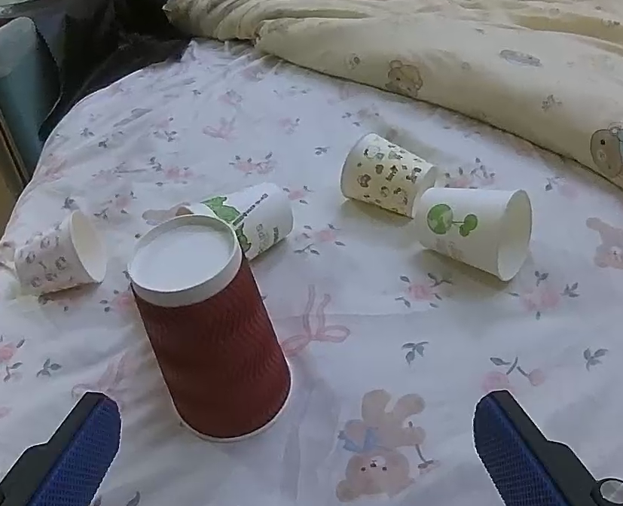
Along the camera's viewing axis, the cream bear-print duvet seen at x=579, y=69 is 47cm out.
Along the camera's viewing axis, the surface at x=466, y=125 is 52cm out.
Along the camera's viewing axis, the surface at x=614, y=425 is 23cm out.
